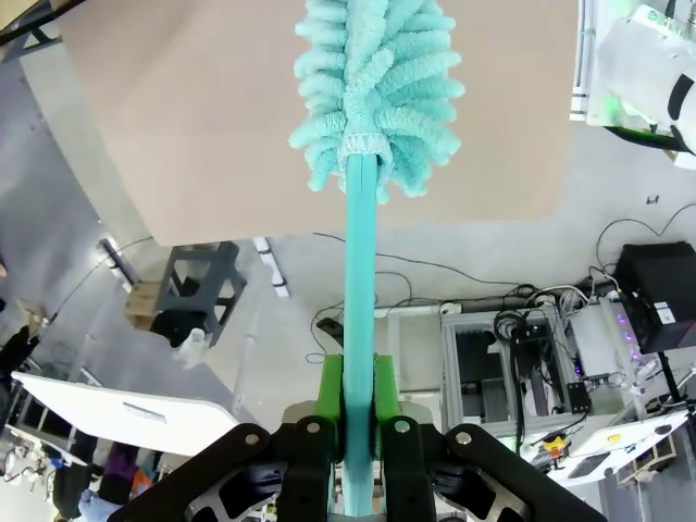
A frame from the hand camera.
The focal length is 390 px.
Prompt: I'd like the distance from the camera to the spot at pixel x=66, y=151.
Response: Estimated at 1.494 m.

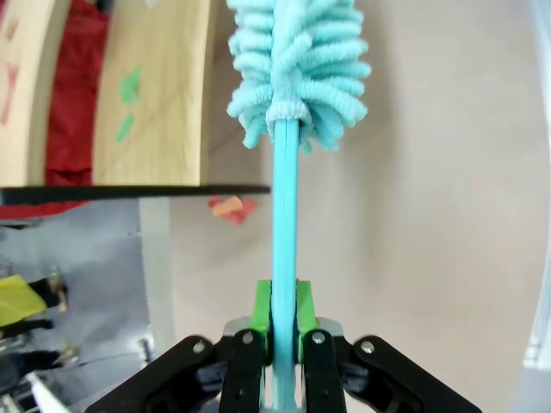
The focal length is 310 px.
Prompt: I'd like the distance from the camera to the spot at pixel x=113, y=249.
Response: Estimated at 2.018 m.

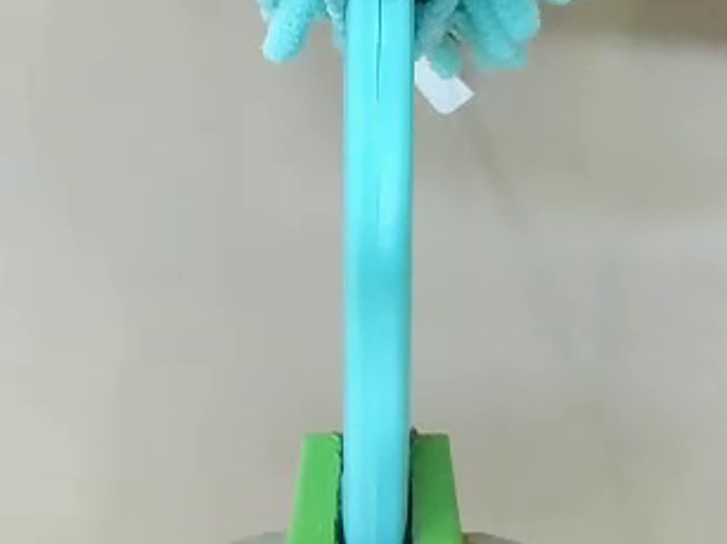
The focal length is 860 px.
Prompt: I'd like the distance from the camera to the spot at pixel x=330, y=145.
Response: Estimated at 0.432 m.

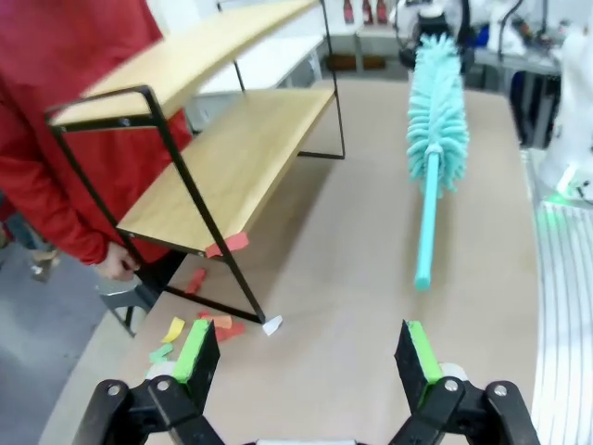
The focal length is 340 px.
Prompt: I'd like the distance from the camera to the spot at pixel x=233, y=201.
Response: Estimated at 0.424 m.

